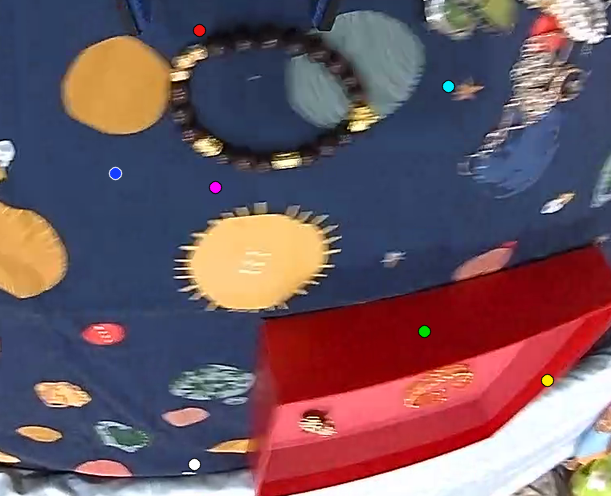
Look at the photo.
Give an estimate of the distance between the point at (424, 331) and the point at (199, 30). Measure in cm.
19.1
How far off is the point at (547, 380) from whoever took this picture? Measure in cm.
37.9
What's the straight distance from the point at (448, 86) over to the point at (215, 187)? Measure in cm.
9.8
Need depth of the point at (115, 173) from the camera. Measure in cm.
16.8
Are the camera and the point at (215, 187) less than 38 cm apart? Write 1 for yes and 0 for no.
1
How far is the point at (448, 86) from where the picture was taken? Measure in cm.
17.9
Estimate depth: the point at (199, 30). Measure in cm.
13.6
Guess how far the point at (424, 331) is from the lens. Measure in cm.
26.0
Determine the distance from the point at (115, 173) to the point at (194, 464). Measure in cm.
33.6
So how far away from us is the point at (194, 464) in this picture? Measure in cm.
41.6
